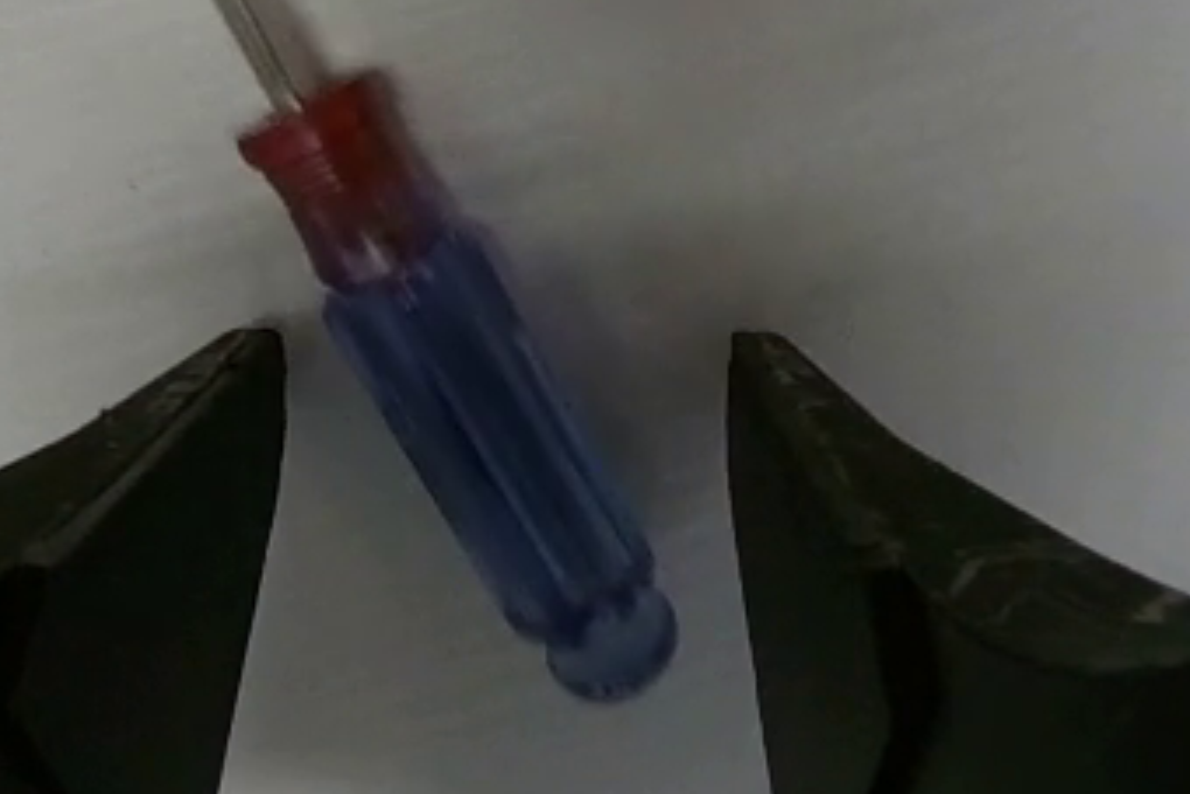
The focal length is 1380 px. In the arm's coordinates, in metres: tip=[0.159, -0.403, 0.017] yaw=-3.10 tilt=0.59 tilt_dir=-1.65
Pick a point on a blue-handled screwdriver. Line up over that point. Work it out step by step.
Blue-handled screwdriver: pixel (477, 456)
Going straight down, the gripper lands at: (498, 360)
Gap right in the image ≈ -0.002 m
Gap up in the image ≈ -0.008 m
Image right, in the arm's axes = (cos(yaw), sin(yaw)) = (cos(-3.10), sin(-3.10)) = (-0.999, -0.042)
Image up, in the arm's axes = (-sin(yaw), cos(yaw)) = (0.042, -0.999)
Move = gap right * image right + gap up * image up = -0.002 * (-0.999, -0.042) + (-0.008) * (0.042, -0.999) = (0.002, 0.008) m
Goal = tip + move = (0.159, -0.403) + (0.002, 0.008) = (0.161, -0.395) m
Distance to move = sqrt(0.002^2 + 0.008^2) = 0.008 m
Lined up before moving (within 0.02 m)? 0.008 < 0.02, so yes
